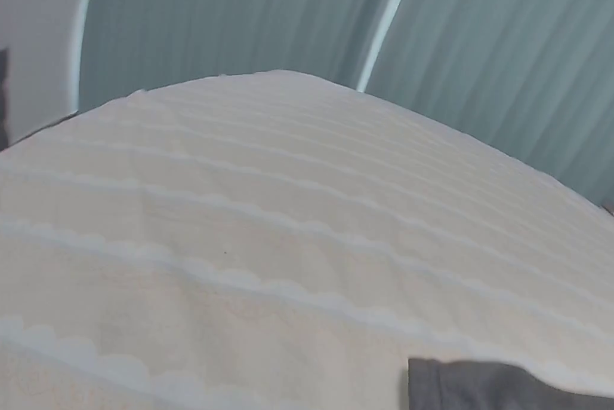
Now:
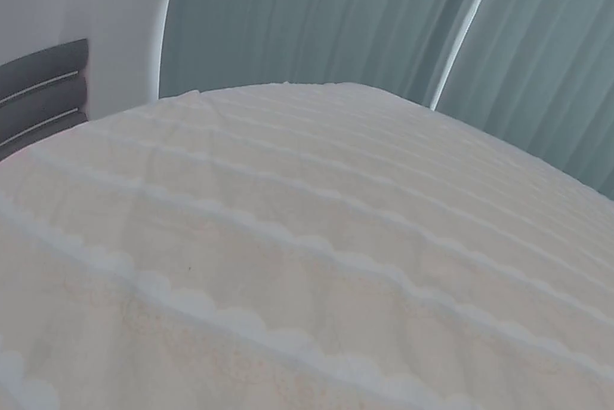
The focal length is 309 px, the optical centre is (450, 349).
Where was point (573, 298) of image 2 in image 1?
[516, 259]
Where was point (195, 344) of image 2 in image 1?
[257, 309]
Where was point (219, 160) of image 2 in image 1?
[201, 158]
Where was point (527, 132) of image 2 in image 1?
[455, 109]
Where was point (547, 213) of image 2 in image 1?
[485, 189]
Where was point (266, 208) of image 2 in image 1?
[265, 200]
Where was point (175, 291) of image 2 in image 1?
[220, 271]
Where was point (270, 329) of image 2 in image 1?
[310, 293]
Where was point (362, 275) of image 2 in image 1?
[362, 251]
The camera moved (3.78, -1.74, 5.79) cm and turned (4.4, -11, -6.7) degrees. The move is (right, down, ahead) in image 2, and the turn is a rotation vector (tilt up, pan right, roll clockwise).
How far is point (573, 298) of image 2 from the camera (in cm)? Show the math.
Match in image 1: (516, 259)
Lens distortion: too large to triangulate
Depth by eye ≈ 26.9 cm
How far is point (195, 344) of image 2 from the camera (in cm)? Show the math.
Match in image 1: (257, 309)
Lens distortion: too large to triangulate
Depth by eye ≈ 10.8 cm
